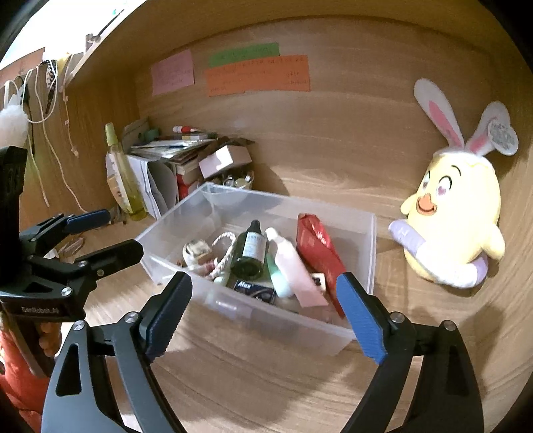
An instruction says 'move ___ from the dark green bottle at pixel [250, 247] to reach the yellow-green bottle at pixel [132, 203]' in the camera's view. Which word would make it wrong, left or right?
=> right
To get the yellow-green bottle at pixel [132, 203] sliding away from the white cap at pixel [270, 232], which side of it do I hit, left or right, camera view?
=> right
